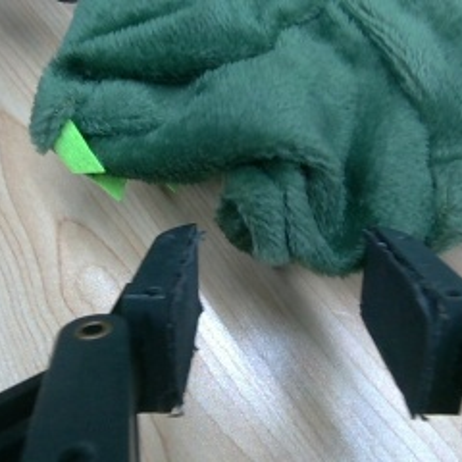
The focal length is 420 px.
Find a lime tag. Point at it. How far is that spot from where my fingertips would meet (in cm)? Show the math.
Where the fingertips would meet: at (278, 262), depth ≈ 11.2 cm
Lime tag: at (81, 156), depth ≈ 10.8 cm
Forward = object depth - fingertip depth = 10.8 - 11.2 = -0.4 cm
Right of the fingertips ≈ -5.1 cm
Down from the fingertips ≈ -2.8 cm
Distance = sqrt(forward^2 + right^2 + down^2) = sqrt((-0.4)^2 + (-5.1)^2 + (-2.8)^2) = 5.8 cm
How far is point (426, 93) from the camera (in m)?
0.110
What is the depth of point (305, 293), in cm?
13.8
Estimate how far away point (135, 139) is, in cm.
10.6
